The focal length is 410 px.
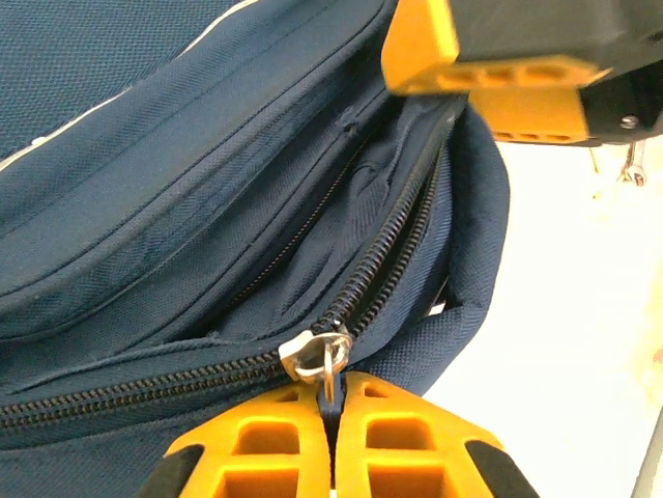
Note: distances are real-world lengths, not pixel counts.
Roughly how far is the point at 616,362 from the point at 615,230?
0.100 meters

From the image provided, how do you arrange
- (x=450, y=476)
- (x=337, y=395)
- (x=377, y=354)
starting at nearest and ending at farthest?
(x=450, y=476) → (x=337, y=395) → (x=377, y=354)

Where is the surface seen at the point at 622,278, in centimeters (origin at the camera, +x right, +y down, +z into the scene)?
(21.6, 2.4, 29.3)

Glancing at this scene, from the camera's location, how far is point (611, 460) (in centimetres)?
24.6

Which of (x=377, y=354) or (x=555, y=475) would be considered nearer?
(x=377, y=354)

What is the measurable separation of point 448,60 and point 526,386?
0.727ft

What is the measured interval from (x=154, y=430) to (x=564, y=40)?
0.412 feet

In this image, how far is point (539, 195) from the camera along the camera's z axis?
0.983 feet

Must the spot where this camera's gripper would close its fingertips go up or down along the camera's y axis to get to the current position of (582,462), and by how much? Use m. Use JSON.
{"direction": "down", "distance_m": 0.096}

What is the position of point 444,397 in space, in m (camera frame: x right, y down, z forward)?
(0.069, 0.088, 0.235)

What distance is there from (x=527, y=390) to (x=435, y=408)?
0.213 metres

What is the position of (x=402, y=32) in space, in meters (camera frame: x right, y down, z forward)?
(0.022, -0.061, 0.115)

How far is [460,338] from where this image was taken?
10.3cm

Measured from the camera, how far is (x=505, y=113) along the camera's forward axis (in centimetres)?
13.8

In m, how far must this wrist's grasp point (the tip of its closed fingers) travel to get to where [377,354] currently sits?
0.015

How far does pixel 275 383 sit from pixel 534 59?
0.092 metres

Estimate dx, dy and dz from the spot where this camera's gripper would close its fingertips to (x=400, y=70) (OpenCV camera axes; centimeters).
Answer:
(2.1, -8.6, 2.5)

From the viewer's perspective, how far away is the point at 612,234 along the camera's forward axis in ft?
0.997

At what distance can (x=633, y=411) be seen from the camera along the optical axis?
0.261 meters

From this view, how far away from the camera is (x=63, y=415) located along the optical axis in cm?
8.2

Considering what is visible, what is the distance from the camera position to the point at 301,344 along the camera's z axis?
7.6 cm

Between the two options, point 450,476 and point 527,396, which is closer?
point 450,476

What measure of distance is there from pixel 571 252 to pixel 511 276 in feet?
0.188

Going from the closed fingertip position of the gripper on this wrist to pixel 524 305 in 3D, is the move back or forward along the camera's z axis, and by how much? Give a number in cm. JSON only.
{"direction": "forward", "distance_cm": 17.3}

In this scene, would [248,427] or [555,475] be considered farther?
[555,475]

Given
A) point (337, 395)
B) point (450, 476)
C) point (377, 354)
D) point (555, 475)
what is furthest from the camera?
point (555, 475)

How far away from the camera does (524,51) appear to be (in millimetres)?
91
